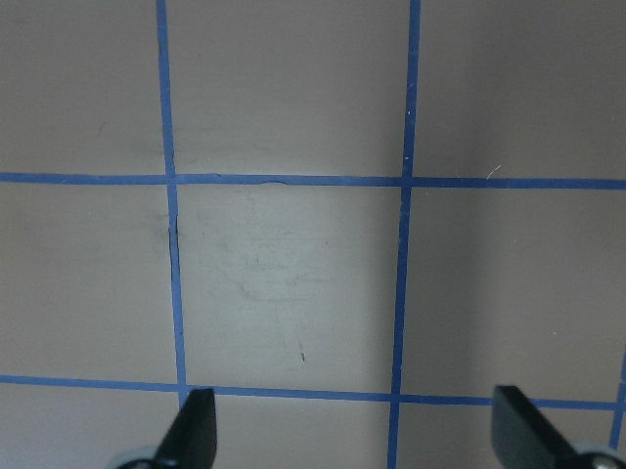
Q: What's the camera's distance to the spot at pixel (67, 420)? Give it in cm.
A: 53.1 centimeters.
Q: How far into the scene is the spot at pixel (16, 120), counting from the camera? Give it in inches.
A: 18.2 inches.
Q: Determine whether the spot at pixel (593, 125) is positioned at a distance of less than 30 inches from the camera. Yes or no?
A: Yes.
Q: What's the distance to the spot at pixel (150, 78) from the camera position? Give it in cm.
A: 44.4 centimeters.
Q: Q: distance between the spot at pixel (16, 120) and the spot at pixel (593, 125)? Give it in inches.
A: 22.4 inches.
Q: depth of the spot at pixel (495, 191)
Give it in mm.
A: 446 millimeters.
